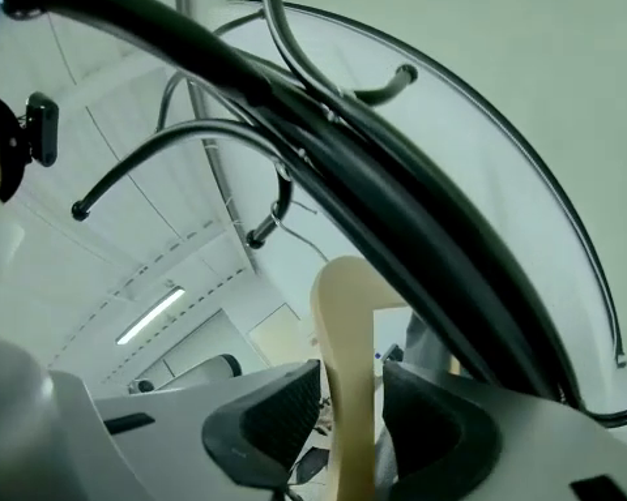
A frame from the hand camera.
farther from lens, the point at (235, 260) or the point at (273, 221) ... The point at (235, 260)
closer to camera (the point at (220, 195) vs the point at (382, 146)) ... The point at (382, 146)
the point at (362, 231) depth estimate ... 3.1 inches
